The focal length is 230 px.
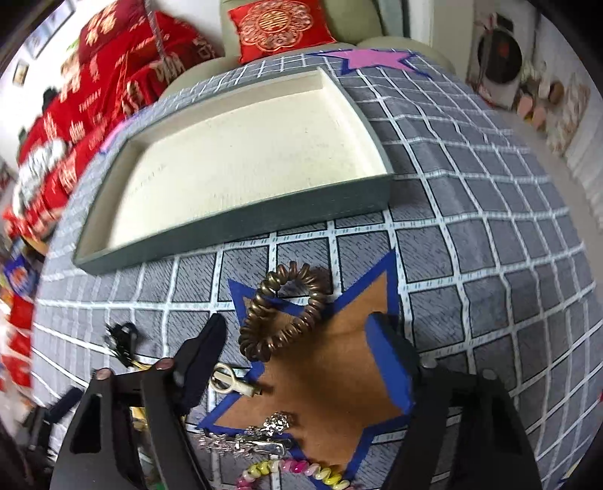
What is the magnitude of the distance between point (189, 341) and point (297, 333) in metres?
0.059

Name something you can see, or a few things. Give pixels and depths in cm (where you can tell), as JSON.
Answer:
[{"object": "bronze coil hair tie", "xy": [283, 313]}, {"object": "shallow green box", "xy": [241, 230], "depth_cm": 14.9}, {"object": "brown star", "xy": [332, 373], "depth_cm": 11.3}]

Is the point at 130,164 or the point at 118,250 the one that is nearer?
the point at 118,250

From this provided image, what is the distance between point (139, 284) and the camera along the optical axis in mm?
162

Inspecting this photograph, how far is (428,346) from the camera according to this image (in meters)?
0.107

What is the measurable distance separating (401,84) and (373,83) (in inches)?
1.72

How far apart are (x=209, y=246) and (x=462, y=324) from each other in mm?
178

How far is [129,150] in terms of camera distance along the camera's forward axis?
24.3cm

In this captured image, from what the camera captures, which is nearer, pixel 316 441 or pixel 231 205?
pixel 316 441

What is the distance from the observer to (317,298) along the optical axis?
126 millimetres

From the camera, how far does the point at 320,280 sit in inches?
5.27

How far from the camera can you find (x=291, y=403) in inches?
4.31

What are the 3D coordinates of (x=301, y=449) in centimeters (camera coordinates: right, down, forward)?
(0.3, 10.6, 9.6)

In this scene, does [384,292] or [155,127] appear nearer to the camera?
[384,292]

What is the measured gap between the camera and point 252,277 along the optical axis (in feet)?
0.478

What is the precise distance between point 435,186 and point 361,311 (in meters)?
0.113

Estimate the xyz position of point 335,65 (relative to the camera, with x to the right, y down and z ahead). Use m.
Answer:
(0.066, -0.312, 0.277)

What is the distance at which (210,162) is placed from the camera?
20.3cm
